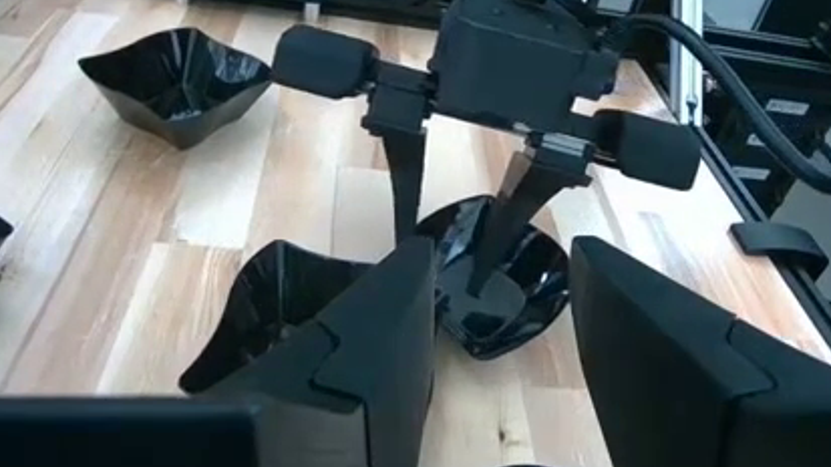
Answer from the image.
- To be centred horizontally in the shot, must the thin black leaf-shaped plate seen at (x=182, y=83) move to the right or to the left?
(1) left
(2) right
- 2
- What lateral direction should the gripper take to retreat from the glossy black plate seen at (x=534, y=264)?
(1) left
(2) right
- 1
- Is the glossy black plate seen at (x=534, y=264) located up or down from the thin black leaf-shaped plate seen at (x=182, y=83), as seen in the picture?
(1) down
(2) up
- 1
